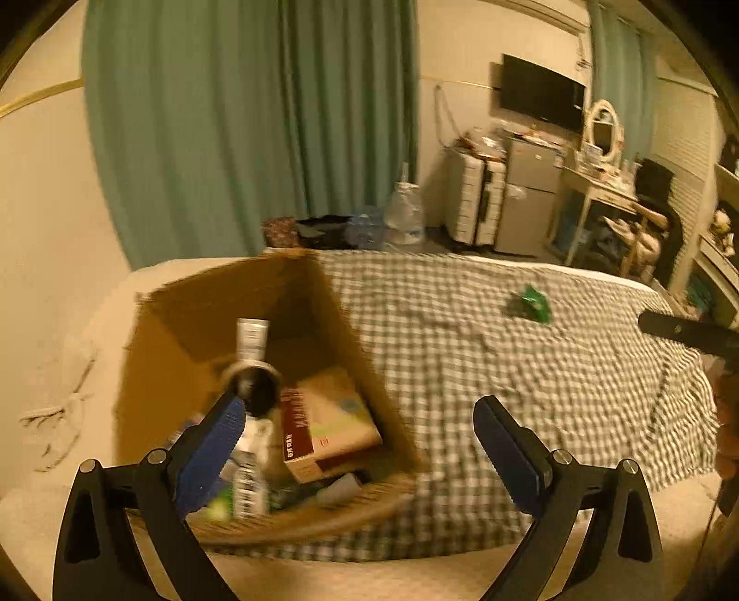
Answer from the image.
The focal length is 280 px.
<question>Can you tell how far the spot at pixel 481,461 is from the camera, in mm? Digits only.</question>
<answer>273</answer>
<question>Let me know the depth of the spot at pixel 198,110. I need it in mm. Digits only.</question>
<answer>738</answer>
<question>camera to the spot at pixel 281,152 distance pls
I need it in mm. Digits only.</question>
<answer>1702</answer>
<question>I'm wondering how far the spot at pixel 198,110 is from the spot at pixel 490,286. I need it in mm. Digits only.</question>
<answer>1149</answer>
<question>Would the spot at pixel 327,146 be farther from the viewpoint than the spot at pixel 464,328?</question>
<answer>Yes</answer>
<question>What's the depth to the spot at pixel 490,286, in mm? Digits only.</question>
<answer>484</answer>
